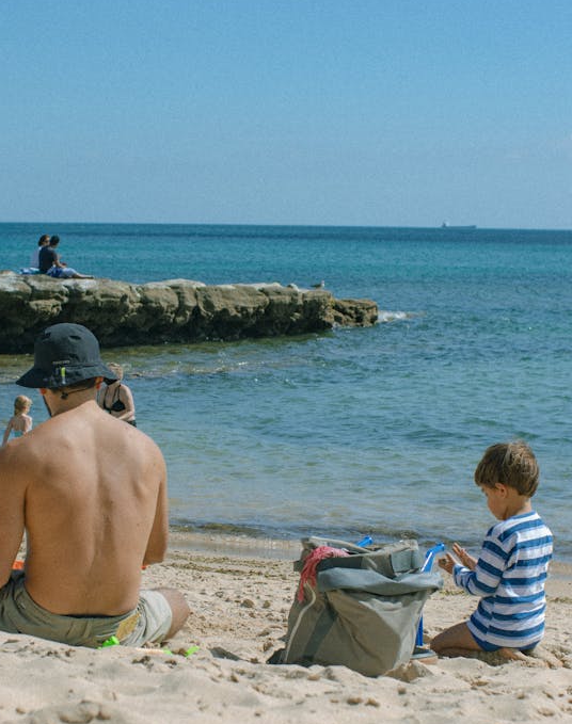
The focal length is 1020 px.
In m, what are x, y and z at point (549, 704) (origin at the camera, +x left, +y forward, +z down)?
(-0.95, 3.79, 1.23)

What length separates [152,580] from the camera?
710cm

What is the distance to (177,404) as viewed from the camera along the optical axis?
14.9 meters

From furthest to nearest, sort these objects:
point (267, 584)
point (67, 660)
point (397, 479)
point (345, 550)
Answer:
point (397, 479), point (267, 584), point (345, 550), point (67, 660)

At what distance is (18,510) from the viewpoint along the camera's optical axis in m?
3.96

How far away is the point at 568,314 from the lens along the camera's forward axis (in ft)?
107

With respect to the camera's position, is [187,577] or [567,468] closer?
[187,577]

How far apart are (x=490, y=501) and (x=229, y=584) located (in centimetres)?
279

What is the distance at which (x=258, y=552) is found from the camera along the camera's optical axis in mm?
8394

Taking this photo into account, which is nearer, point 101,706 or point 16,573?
point 101,706

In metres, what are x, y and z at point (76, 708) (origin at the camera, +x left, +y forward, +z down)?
(0.65, 3.17, 1.07)

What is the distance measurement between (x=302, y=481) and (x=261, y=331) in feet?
48.1

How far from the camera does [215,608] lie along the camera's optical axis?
6209 mm

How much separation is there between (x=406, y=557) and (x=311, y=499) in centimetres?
530

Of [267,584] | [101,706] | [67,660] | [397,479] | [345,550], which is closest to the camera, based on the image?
[101,706]

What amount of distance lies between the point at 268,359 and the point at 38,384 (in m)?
16.7

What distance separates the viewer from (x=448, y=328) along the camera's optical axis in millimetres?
27354

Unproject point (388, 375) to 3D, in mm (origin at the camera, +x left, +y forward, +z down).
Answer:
(-1837, 18283, 243)

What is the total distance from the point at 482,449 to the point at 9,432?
5.43 metres

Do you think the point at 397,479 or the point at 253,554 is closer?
the point at 253,554

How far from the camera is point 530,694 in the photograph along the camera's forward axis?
3.92 meters

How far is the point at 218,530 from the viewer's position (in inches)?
348

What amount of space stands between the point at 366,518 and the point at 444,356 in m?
12.4
